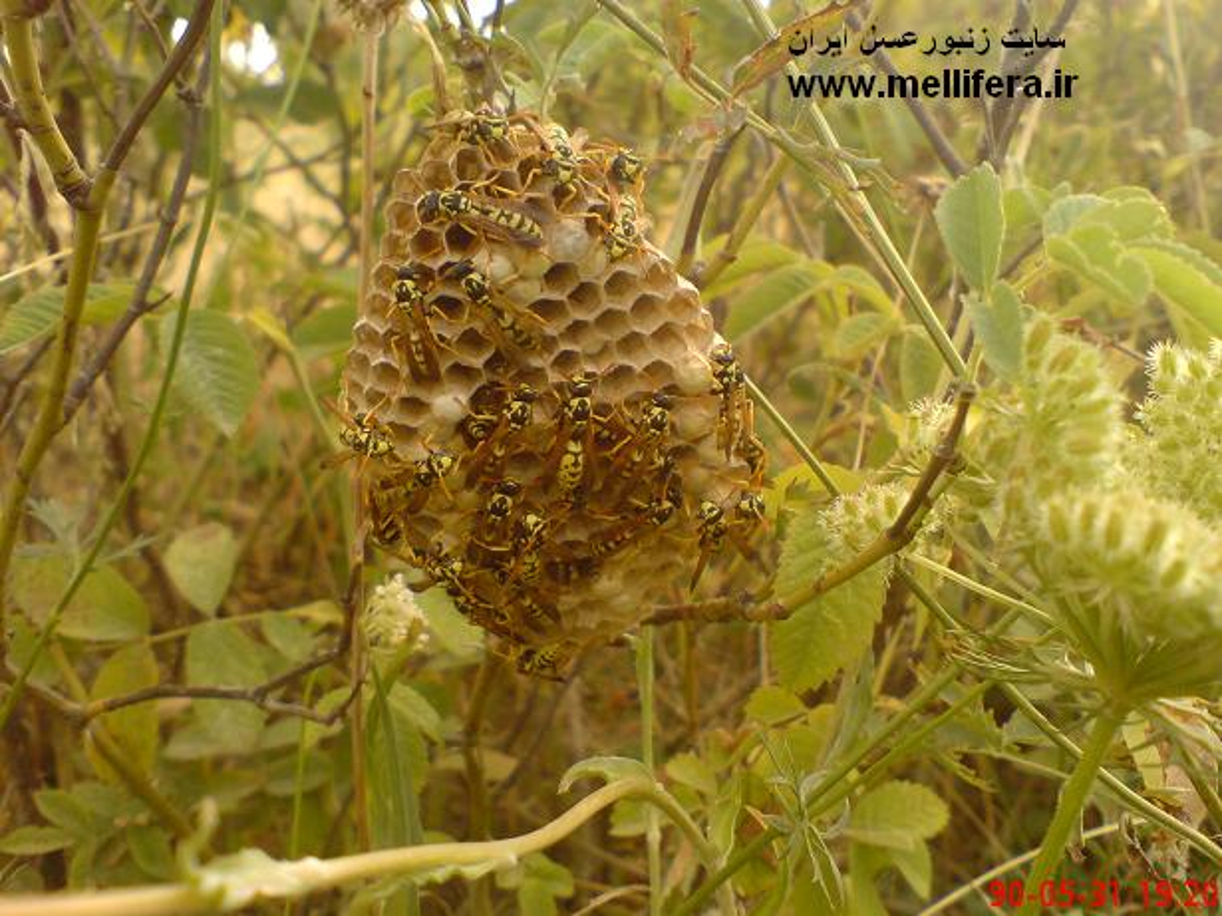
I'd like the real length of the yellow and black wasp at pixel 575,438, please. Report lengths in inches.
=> 0.6
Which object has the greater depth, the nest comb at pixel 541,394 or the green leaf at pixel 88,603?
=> green leaf
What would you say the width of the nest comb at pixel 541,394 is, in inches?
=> 1.8
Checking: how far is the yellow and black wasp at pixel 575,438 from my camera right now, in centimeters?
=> 21.7
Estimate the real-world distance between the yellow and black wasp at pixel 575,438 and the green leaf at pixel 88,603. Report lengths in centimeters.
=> 11.6
